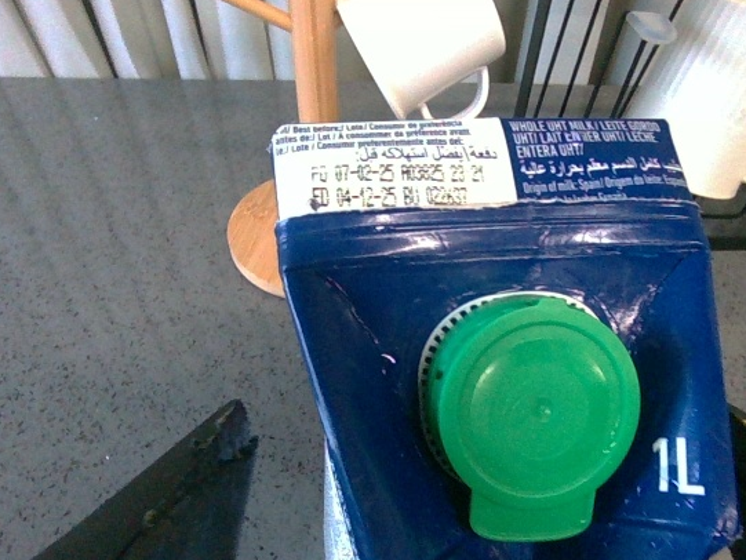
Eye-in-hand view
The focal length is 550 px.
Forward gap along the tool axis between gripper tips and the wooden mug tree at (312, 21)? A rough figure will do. approximately 0.21 meters
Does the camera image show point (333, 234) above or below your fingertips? above
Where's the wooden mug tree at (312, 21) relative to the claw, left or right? left
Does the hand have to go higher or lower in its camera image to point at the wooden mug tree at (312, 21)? up
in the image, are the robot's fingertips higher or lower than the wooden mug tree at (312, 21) lower
